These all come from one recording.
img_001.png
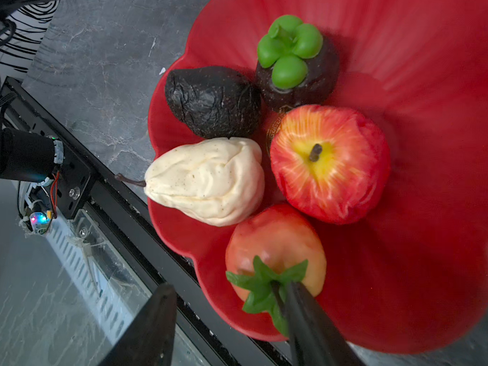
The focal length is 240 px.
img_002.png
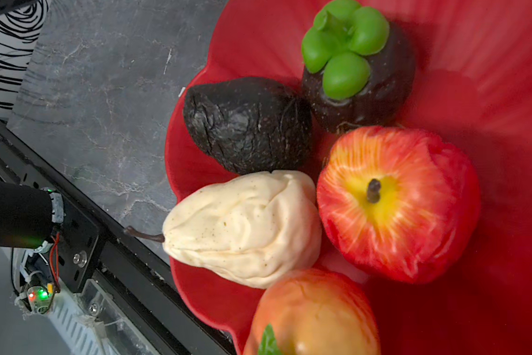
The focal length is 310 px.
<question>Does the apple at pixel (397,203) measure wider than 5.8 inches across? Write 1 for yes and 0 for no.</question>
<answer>0</answer>
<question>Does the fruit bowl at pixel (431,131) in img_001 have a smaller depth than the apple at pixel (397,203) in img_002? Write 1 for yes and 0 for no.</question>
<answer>0</answer>
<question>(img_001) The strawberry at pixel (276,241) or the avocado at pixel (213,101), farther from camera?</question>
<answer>avocado</answer>
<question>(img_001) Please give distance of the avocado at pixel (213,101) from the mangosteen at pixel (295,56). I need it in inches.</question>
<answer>2.5</answer>
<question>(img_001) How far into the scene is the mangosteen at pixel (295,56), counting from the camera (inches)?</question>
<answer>6.1</answer>
